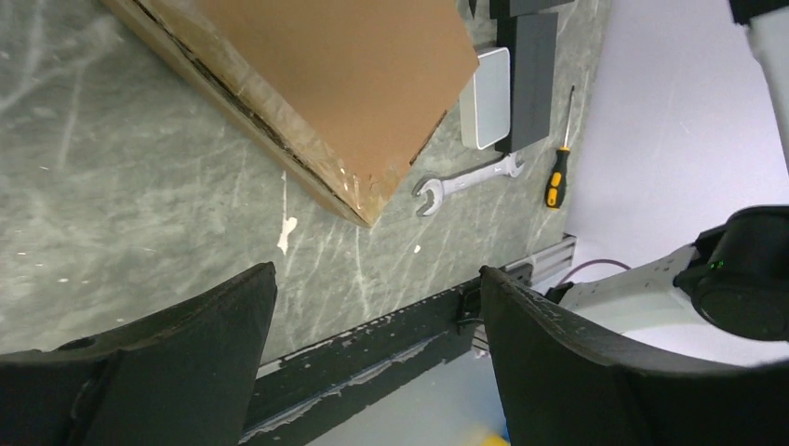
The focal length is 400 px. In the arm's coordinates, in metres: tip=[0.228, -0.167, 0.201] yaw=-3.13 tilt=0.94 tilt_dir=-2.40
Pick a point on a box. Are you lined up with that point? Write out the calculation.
Box: at (335, 76)
Spot straight below the gripper: (189, 187)
Gap right in the picture ≈ 0.077 m
Gap up in the picture ≈ 0.074 m
Picture right, in the arm's axes = (cos(yaw), sin(yaw)) = (cos(-3.13), sin(-3.13)) = (-1.000, -0.012)
Picture up, in the arm's axes = (-sin(yaw), cos(yaw)) = (0.012, -1.000)
Move = gap right * picture right + gap up * picture up = 0.077 * (-1.000, -0.012) + 0.074 * (0.012, -1.000) = (-0.076, -0.075) m
New position = tip + move = (0.228, -0.167) + (-0.076, -0.075) = (0.152, -0.242) m
Distance to move = sqrt((-0.076)^2 + (-0.075)^2) = 0.107 m
Lined up (within 0.02 m)? 0.107 >= 0.02, so no
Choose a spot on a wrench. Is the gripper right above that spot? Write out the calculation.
Wrench: at (442, 186)
Spot straight below the gripper: (189, 187)
Gap right in the picture ≈ 0.270 m
Gap up in the picture ≈ -0.038 m
Picture right, in the arm's axes = (cos(yaw), sin(yaw)) = (cos(-3.13), sin(-3.13)) = (-1.000, -0.012)
Picture up, in the arm's axes = (-sin(yaw), cos(yaw)) = (0.012, -1.000)
Move = gap right * picture right + gap up * picture up = 0.270 * (-1.000, -0.012) + (-0.038) * (0.012, -1.000) = (-0.270, 0.035) m
New position = tip + move = (0.228, -0.167) + (-0.270, 0.035) = (-0.042, -0.132) m
Distance to move = sqrt((-0.270)^2 + 0.035^2) = 0.272 m
Lined up (within 0.02 m)? 0.272 >= 0.02, so no
